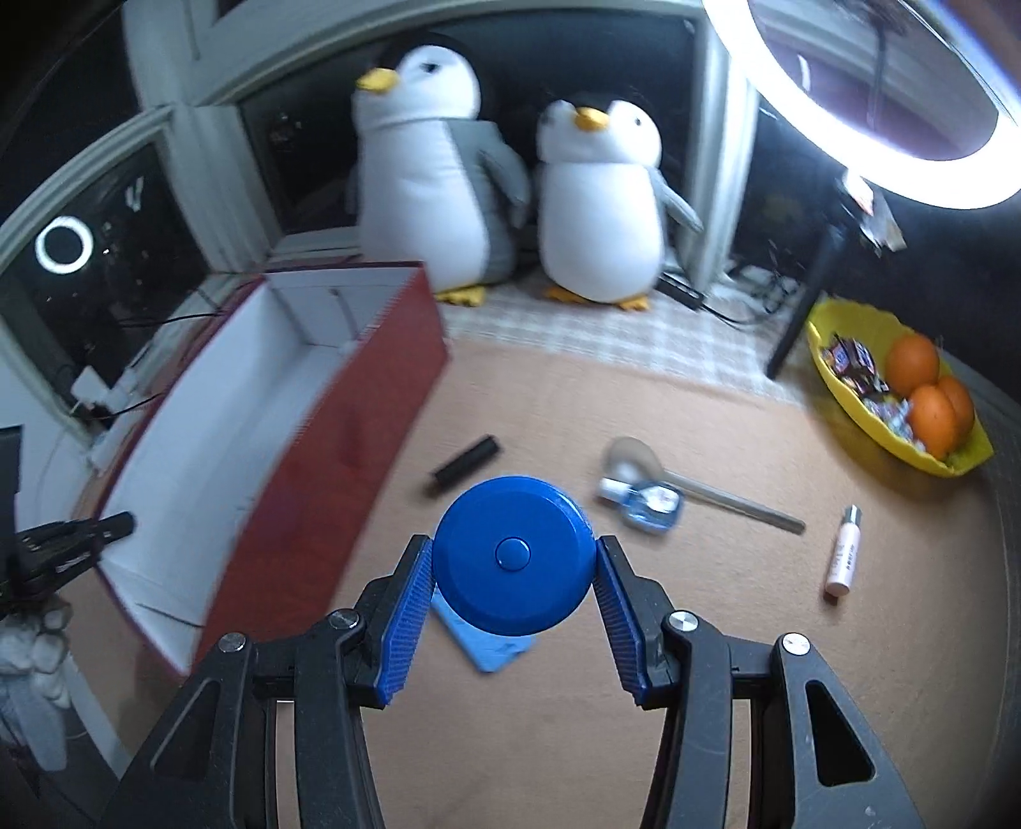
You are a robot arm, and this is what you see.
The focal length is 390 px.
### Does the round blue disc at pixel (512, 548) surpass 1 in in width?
Yep

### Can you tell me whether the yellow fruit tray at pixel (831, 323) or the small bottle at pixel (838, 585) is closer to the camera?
Looks like the small bottle.

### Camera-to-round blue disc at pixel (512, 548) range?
That's 4.3 in.

